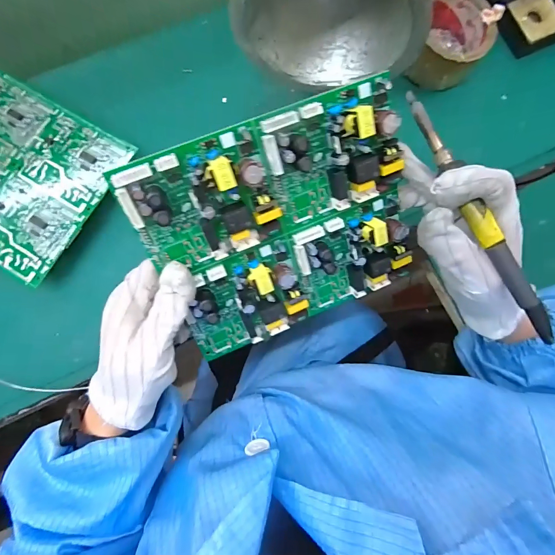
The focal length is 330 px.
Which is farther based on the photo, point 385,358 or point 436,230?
point 385,358

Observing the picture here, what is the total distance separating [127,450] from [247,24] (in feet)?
1.259

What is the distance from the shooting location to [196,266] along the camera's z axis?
238 millimetres

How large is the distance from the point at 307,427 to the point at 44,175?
360mm

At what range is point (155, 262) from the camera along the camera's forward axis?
0.750 feet

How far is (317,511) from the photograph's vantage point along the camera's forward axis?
0.199 m

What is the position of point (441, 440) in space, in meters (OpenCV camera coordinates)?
(0.117, 0.116, 0.236)

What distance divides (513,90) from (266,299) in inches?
16.14

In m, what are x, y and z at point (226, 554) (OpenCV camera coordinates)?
(-0.027, 0.147, 0.175)

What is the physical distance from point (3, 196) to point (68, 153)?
0.252ft

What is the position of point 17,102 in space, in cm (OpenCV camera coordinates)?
(-28.6, -19.3, 35.3)

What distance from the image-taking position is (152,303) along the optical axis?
0.229m

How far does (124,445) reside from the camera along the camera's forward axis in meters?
0.236

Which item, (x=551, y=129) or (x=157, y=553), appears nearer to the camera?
(x=157, y=553)

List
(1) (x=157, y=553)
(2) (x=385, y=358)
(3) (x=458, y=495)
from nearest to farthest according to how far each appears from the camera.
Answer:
(3) (x=458, y=495)
(1) (x=157, y=553)
(2) (x=385, y=358)

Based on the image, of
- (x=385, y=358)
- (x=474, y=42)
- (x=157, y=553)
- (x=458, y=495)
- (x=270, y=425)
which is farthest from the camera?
(x=385, y=358)

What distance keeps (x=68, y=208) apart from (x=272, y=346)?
1.003 ft

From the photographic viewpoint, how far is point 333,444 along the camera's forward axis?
0.248 metres

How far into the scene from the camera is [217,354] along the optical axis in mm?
280

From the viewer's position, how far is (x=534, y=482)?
19.7 cm

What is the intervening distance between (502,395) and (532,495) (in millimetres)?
65

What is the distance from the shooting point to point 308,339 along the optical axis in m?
0.477

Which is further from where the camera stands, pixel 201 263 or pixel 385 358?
pixel 385 358
